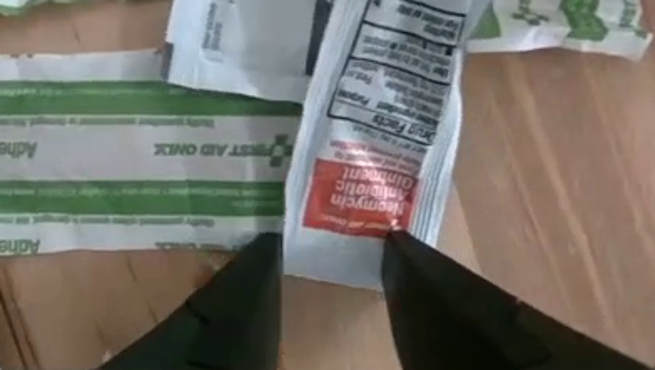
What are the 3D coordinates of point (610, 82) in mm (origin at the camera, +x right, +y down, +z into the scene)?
(49, -18, 96)

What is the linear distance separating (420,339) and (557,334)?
0.078 feet

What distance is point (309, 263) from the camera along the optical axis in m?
0.099

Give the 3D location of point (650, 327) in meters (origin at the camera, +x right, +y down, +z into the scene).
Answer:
(0.059, 0.026, 0.104)

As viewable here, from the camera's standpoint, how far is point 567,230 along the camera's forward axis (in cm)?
9.9

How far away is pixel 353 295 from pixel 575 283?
1.57 inches

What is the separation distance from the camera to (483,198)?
0.324 ft

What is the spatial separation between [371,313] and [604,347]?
0.143ft

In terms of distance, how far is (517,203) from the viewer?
99mm

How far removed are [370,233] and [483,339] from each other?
0.035 metres

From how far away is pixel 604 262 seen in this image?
101 millimetres

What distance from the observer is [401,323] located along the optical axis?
94 millimetres

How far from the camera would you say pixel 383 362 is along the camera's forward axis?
10.3 centimetres

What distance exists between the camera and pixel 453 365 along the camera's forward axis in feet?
0.247

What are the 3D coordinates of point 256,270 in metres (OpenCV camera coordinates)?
(-0.011, 0.013, 0.085)

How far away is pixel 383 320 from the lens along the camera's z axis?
0.102m

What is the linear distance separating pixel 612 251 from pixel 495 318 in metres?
0.041

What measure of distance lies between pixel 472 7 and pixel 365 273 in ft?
0.166
